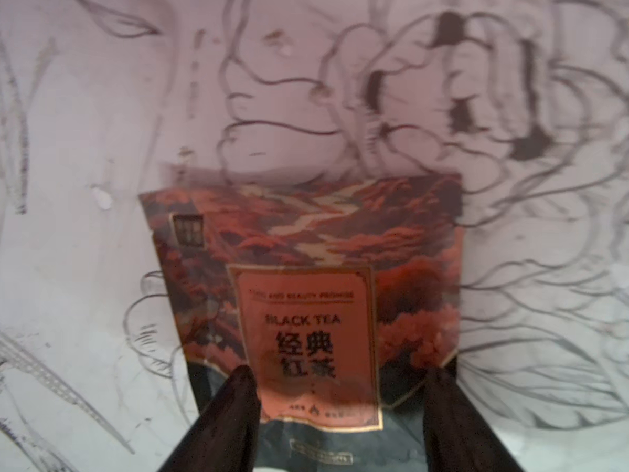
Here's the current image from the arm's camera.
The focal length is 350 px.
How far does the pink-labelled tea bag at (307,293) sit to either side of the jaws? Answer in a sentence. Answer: Measured sideways from the fingers, the position of the pink-labelled tea bag is 0.8 centimetres left.
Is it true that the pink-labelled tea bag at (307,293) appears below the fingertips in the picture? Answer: No.
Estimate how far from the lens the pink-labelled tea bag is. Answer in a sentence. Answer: The camera's distance to the pink-labelled tea bag comes out to 8.5 centimetres.
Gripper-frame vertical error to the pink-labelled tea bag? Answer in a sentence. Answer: In the tool frame, the up-or-down offset from the tool line to the pink-labelled tea bag is 2.9 centimetres up.
